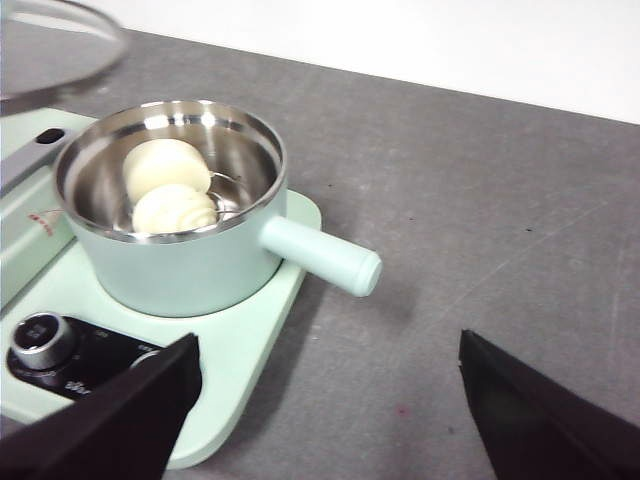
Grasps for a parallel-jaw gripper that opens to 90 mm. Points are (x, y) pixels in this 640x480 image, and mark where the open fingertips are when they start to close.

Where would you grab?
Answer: [[1, 324], [97, 367]]

